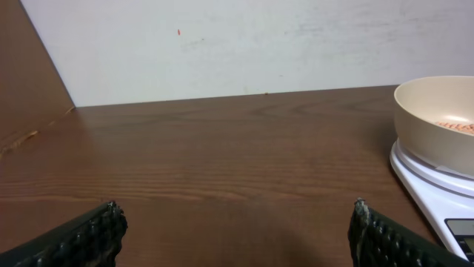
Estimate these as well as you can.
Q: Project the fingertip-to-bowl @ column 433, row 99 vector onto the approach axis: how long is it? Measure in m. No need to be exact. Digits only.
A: 0.26
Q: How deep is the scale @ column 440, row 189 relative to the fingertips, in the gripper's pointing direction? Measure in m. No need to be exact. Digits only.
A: 0.14
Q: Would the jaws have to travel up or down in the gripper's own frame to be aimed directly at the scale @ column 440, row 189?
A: down
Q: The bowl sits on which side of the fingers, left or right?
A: right
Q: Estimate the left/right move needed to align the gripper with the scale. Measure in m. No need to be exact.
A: right by 0.23
